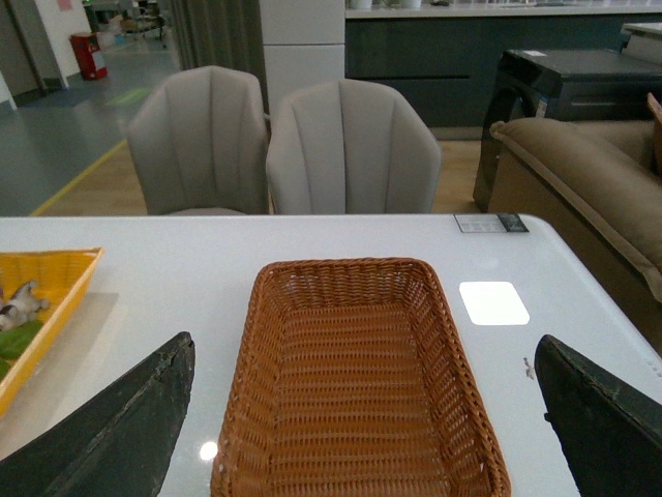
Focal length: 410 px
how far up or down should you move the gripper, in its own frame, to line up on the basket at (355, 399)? 30.6 cm down.
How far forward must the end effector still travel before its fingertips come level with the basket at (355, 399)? 24.4 cm.
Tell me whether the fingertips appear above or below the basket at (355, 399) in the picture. Above.
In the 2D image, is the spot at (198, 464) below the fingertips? Yes.
